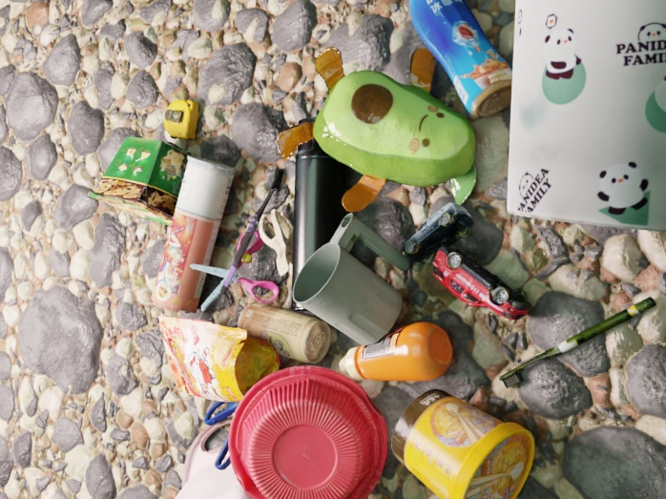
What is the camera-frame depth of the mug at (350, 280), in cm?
102.8
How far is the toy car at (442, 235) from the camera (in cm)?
101.7
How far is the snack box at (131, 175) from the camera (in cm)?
128.1
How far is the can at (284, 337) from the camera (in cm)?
113.0
